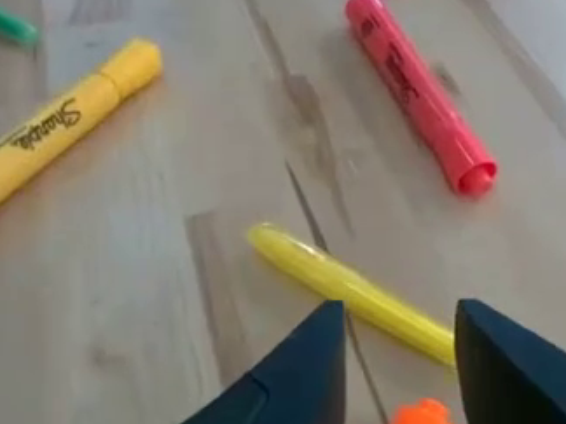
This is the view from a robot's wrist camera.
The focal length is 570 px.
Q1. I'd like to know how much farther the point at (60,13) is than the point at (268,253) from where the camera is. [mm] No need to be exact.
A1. Approximately 94 millimeters.

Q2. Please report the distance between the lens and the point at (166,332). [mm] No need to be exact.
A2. Approximately 193 millimeters.

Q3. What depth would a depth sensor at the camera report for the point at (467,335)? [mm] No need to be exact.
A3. Approximately 93 millimeters.

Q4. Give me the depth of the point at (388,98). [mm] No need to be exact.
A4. Approximately 254 millimeters.

